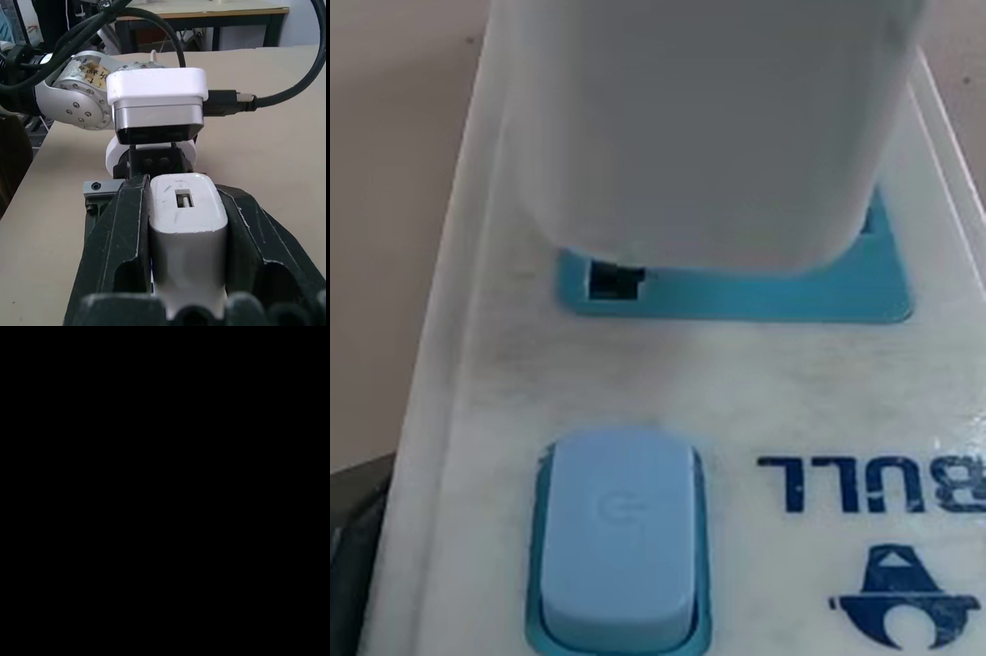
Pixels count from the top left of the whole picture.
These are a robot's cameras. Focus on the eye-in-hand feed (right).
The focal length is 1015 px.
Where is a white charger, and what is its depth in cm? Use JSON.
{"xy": [723, 21], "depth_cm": 6.1}
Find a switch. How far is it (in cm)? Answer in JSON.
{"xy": [618, 544], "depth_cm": 7.4}
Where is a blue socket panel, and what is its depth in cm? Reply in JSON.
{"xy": [877, 280], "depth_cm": 10.0}
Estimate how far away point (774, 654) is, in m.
0.072
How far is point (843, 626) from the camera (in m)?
0.074
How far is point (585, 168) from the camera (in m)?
0.072
